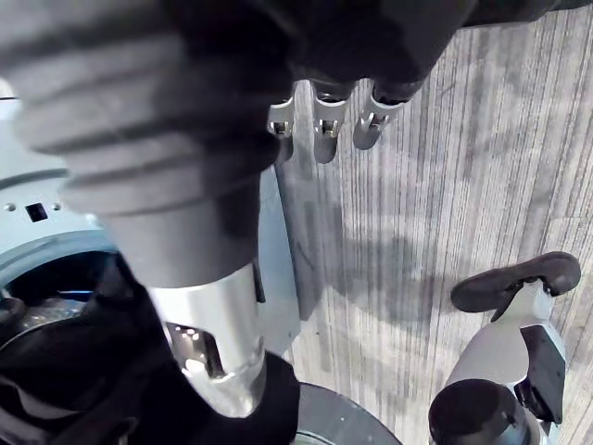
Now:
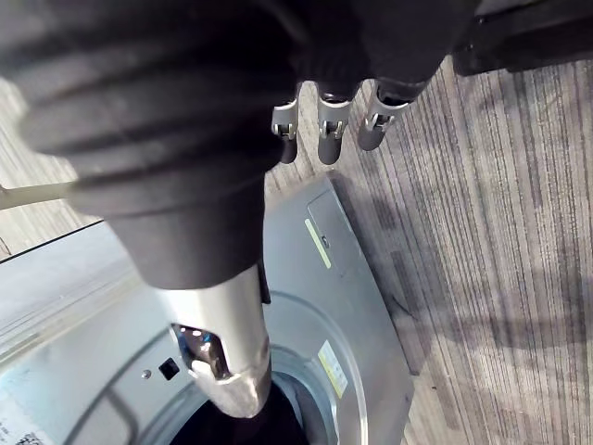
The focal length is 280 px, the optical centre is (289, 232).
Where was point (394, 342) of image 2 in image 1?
[291, 286]
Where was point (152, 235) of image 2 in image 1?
on the gripper
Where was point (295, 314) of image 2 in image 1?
hidden
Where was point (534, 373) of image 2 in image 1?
[391, 327]
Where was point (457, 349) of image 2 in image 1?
[340, 299]
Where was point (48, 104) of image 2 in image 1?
on the gripper
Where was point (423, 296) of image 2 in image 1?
[323, 248]
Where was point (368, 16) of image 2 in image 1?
on the gripper
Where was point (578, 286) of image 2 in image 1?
[435, 257]
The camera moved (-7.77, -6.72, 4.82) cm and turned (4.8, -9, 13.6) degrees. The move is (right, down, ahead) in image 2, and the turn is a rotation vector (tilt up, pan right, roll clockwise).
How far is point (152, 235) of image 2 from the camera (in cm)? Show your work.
Same point in image 1: it moves with the camera, so can't triangulate
Depth: about 5.4 cm
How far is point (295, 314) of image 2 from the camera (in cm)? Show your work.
Same point in image 1: hidden, so can't triangulate
Depth: about 41.2 cm
